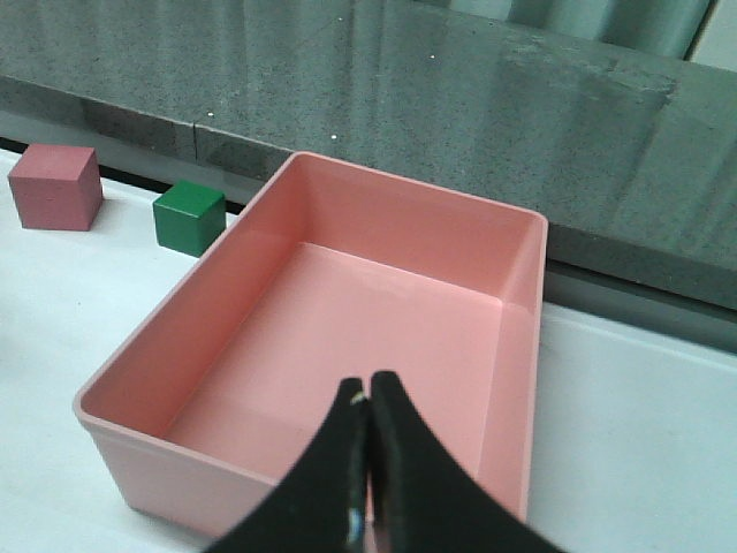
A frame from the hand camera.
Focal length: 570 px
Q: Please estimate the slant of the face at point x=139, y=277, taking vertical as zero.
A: around 90°
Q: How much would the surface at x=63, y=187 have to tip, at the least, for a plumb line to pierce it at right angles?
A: around 89°
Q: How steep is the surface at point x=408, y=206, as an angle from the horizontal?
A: around 89°
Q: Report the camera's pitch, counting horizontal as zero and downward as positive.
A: around 40°
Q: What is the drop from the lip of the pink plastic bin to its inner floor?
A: around 9.6 cm
